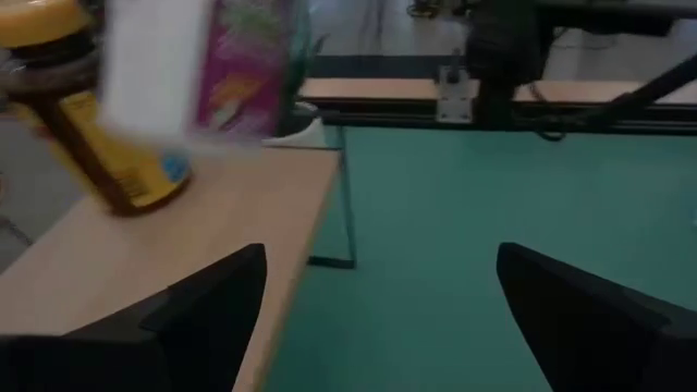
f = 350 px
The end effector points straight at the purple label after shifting 4.8 centimeters left and 5.9 centimeters up.
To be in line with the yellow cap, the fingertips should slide 17.3 centimeters left.
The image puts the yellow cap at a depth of 18.1 centimeters.
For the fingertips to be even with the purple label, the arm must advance 3.8 centimeters.
